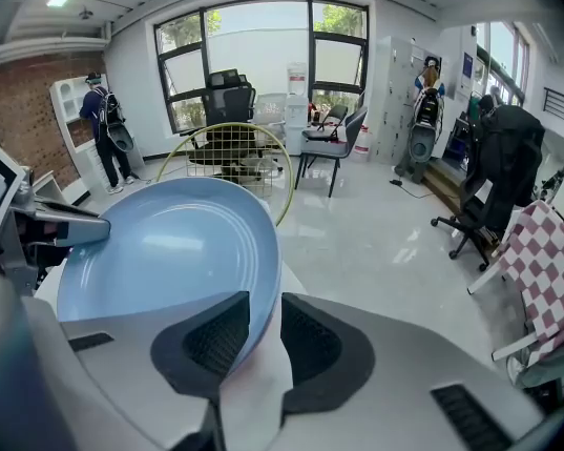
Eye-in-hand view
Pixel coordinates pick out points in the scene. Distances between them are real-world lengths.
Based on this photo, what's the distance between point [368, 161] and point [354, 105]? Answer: 104.6 cm
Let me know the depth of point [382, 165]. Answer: 210.1 cm
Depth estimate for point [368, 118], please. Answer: 203.2 cm
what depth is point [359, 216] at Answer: 128.5 cm
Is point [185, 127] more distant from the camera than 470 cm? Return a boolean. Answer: false
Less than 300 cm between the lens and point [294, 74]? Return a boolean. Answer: true
